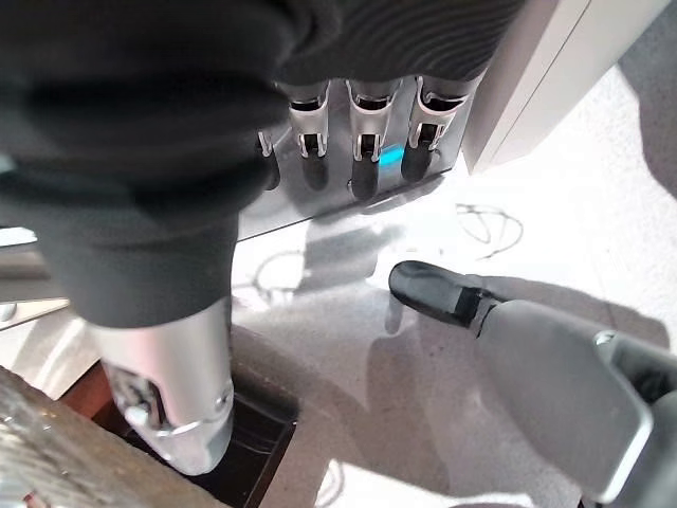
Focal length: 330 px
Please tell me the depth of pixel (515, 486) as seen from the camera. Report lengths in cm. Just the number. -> 50.1
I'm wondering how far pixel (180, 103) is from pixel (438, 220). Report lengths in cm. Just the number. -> 54.5
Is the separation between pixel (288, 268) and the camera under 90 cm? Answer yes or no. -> yes
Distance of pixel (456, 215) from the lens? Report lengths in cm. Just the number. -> 54.2
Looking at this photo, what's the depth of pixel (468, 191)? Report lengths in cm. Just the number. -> 54.1
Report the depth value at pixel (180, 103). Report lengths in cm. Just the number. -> 4.7
